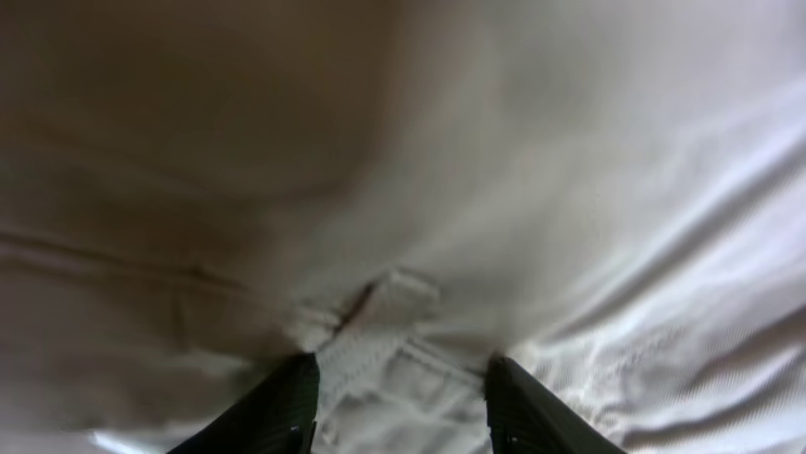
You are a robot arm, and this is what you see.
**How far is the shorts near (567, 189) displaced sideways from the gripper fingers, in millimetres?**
Right 37 millimetres.

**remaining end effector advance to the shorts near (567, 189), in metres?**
Around 0.015 metres.

